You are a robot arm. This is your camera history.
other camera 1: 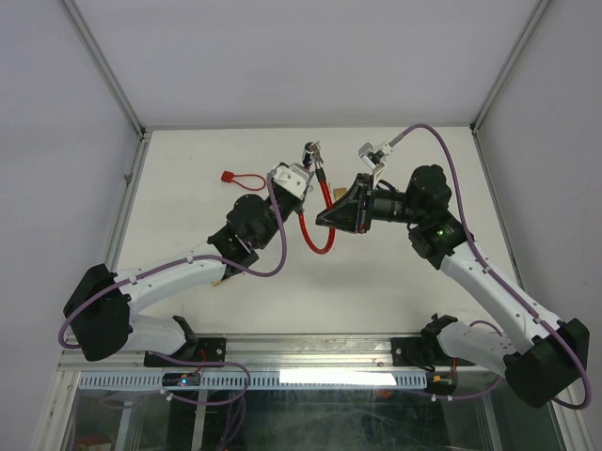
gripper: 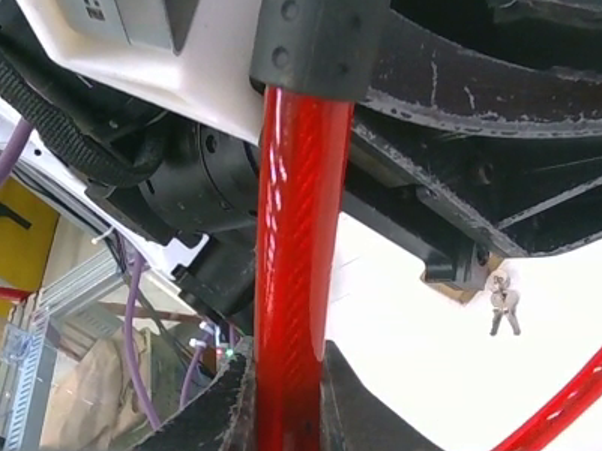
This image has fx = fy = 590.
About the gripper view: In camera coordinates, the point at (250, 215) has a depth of 8 in.
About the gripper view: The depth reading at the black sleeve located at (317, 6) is 3 in.
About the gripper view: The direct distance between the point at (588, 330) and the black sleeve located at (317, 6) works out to 17 in.
